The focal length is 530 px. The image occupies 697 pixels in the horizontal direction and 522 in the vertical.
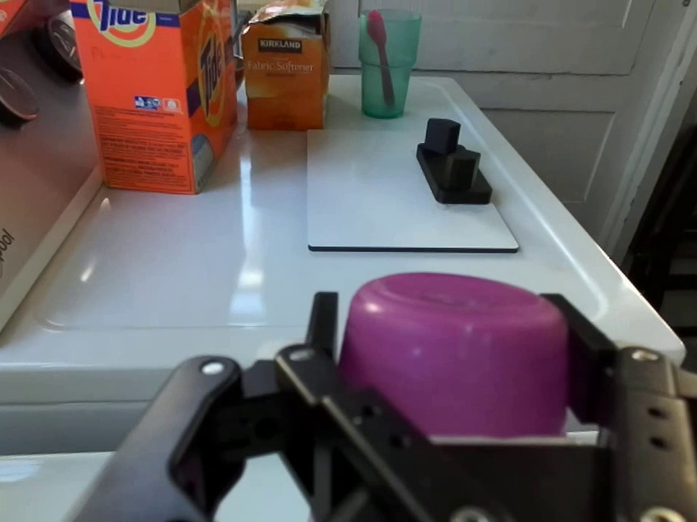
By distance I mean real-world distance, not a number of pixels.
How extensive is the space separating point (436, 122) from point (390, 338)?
1.814ft

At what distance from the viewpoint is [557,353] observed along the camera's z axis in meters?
0.13

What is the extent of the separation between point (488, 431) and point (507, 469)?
33 mm

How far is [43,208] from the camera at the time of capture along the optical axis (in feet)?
1.50

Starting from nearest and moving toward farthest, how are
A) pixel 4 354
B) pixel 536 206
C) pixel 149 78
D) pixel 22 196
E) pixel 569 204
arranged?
pixel 4 354, pixel 22 196, pixel 149 78, pixel 536 206, pixel 569 204

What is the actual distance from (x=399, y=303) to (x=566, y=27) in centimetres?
124.6

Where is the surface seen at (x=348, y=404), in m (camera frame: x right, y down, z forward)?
(0.000, 0.026, 0.096)

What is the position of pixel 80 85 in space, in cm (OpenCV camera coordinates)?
(-30.5, -20.1, 60.2)

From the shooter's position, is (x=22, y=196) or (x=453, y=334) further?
(x=22, y=196)

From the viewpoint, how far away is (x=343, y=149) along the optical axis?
688 mm

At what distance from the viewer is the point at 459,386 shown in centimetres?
12.2

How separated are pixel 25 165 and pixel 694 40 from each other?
4.273 feet

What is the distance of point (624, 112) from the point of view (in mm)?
1294

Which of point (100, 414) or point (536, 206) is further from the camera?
point (536, 206)

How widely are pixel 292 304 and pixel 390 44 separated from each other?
48.0 cm

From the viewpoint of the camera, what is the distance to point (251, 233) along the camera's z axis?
51.4 centimetres

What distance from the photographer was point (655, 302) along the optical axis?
152.1 centimetres

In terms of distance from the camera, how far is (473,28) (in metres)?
1.16

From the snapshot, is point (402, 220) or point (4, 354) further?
point (402, 220)

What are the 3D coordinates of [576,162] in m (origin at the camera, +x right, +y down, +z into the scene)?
(0.577, -0.249, 1.364)

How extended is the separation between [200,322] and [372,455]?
1.113ft

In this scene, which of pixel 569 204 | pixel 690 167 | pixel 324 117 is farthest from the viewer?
pixel 569 204

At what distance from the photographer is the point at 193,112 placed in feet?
1.75
